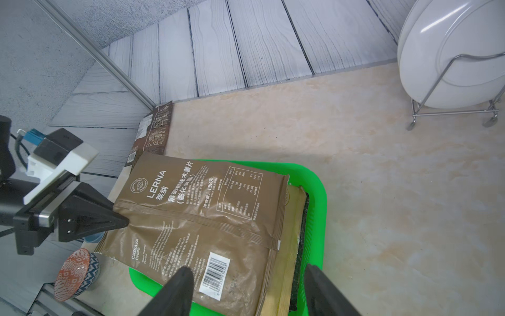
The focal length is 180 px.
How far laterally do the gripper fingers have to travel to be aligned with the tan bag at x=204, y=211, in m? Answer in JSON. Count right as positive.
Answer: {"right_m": -0.065}
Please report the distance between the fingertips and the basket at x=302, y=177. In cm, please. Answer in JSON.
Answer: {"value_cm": 24.8}
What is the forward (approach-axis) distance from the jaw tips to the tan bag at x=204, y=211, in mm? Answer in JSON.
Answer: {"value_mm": 134}
